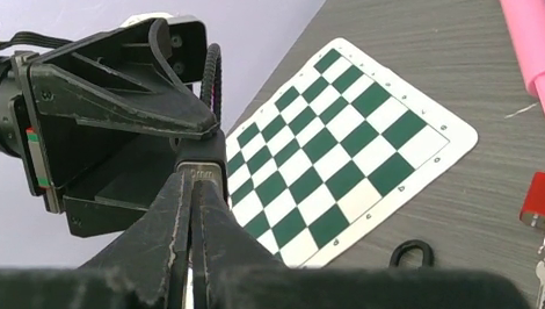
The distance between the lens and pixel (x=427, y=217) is 41.8 centimeters.
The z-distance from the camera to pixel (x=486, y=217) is 38.4 centimeters.
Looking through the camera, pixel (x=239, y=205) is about 61.3 centimeters away.
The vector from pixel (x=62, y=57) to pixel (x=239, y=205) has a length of 42.2 centimeters.
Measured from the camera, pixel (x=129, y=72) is 23.5 centimeters away.
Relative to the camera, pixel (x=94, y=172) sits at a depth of 23.7 centimeters.
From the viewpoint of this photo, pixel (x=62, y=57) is 20.7 centimeters away.
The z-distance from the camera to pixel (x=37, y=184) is 22.6 centimeters.
